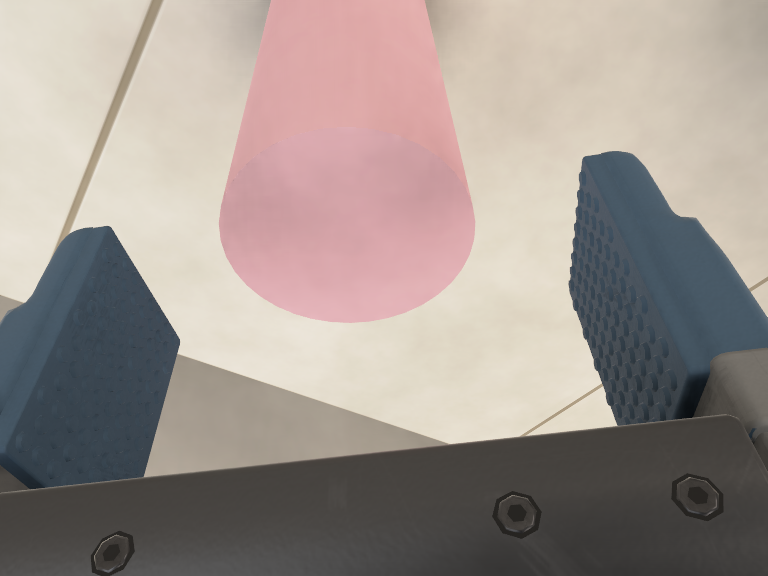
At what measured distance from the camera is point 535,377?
53.1cm

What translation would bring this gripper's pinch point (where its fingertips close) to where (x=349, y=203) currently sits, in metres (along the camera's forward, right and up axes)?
(0.028, -0.003, 0.016)

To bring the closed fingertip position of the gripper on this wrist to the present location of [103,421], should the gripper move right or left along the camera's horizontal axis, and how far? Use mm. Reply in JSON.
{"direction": "left", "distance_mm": 45}

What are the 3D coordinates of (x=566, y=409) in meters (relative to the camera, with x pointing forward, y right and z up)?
(0.571, 0.176, -0.117)

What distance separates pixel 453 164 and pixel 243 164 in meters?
0.054

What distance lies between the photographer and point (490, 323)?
0.475 m

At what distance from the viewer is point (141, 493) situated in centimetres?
6.8

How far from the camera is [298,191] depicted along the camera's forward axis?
0.511 ft

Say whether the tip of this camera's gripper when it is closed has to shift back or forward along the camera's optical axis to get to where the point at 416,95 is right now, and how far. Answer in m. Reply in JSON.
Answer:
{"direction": "forward", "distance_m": 0.036}

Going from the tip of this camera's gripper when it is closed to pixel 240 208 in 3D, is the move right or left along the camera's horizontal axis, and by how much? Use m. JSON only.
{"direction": "left", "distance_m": 0.032}

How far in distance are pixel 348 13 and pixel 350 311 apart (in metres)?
0.096

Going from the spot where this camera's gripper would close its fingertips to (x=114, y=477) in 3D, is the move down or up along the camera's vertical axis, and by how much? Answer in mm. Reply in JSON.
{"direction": "down", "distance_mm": 42}

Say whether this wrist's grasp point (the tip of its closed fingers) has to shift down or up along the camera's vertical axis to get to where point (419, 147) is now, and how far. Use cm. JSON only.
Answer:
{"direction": "up", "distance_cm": 2.9}

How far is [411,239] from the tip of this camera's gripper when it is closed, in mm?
42

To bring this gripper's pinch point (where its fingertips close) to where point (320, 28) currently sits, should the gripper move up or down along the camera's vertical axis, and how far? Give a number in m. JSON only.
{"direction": "up", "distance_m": 0.075}

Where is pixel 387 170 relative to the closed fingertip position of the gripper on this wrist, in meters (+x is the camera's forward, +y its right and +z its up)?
(0.021, 0.007, 0.024)

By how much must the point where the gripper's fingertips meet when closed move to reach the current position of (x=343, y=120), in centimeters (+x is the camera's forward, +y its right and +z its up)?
(1.4, -0.4, 3.5)

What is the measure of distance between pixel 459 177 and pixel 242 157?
5.7cm

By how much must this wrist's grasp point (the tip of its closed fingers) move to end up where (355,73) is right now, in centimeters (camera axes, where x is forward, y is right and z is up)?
(3.2, -0.2, 5.3)

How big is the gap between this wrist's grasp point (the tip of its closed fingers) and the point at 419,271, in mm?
51
